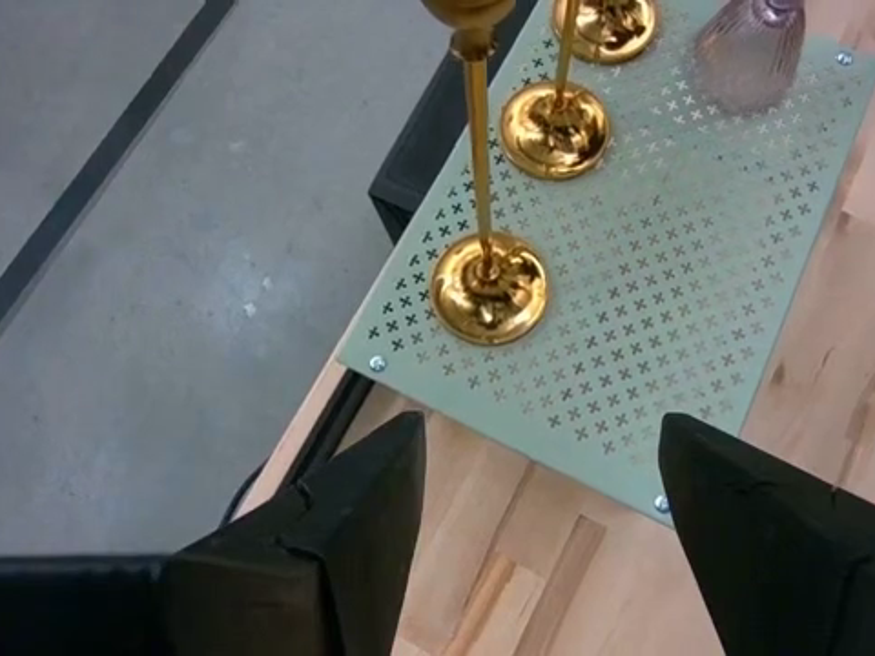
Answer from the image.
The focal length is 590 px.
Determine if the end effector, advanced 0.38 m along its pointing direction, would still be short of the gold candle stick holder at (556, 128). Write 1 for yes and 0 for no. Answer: 0
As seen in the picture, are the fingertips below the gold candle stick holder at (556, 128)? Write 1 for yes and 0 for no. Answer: 1.
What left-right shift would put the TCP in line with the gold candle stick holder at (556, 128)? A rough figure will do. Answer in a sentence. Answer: That's 0.03 m to the right.
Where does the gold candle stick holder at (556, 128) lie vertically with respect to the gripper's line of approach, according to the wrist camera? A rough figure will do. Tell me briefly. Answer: 0.05 m up in the wrist view.
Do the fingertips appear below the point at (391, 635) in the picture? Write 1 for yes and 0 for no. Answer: 0.
